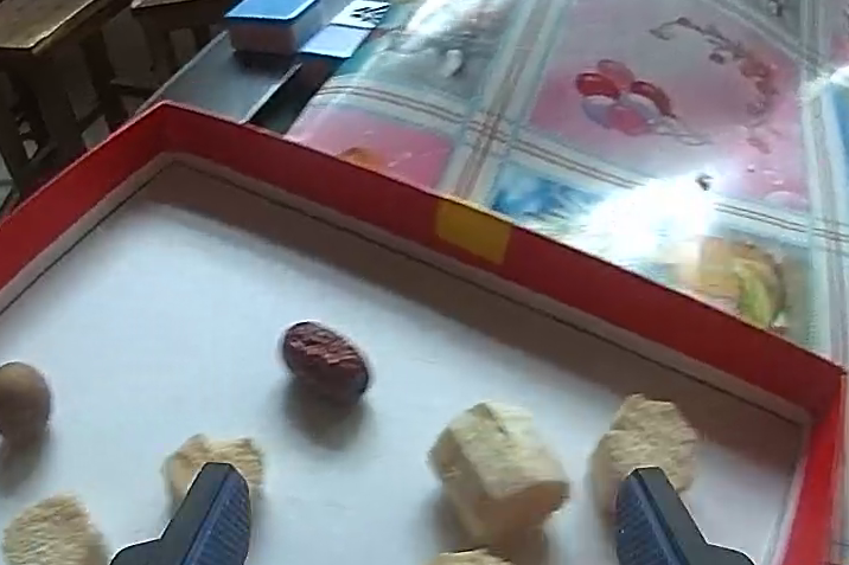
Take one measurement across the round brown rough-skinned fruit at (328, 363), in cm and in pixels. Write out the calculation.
Real size ≈ 2.7 cm
Edge pixels: (283, 335), (366, 387)
Size in pixels = √((366 - 283)² + (387 - 335)²) = 98 px
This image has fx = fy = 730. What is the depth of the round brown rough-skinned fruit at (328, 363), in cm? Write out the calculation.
Depth = focal length · real size / size in pixels = 730 · 2.7 / 98 = 20.1 cm
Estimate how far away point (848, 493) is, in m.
0.193
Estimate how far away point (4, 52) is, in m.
1.011
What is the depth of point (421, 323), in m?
0.227
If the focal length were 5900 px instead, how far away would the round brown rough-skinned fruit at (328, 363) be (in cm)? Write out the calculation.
Depth = focal length · real size / size in pixels = 5900 · 2.7 / 98 = 162.6 cm
